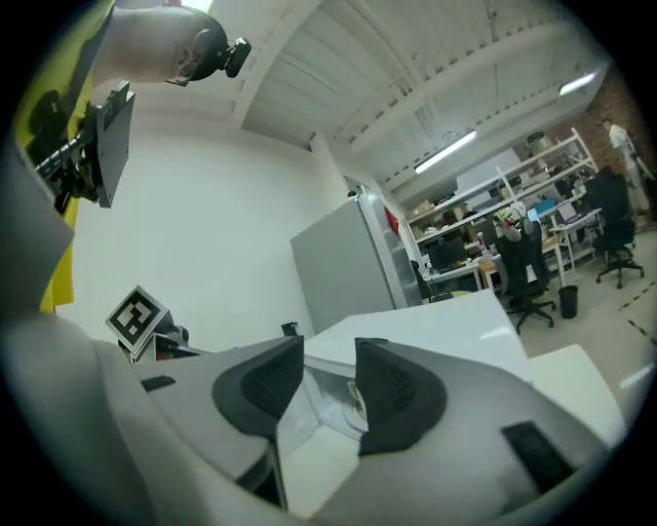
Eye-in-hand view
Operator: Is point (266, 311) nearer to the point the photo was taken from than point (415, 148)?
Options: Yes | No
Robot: Yes
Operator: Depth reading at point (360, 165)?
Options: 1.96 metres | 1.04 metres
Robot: 1.96 metres
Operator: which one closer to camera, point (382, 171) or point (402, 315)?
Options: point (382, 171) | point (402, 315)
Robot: point (402, 315)
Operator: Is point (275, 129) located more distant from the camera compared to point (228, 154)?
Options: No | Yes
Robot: Yes
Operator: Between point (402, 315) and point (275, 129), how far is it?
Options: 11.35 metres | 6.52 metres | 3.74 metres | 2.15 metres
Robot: 2.15 metres
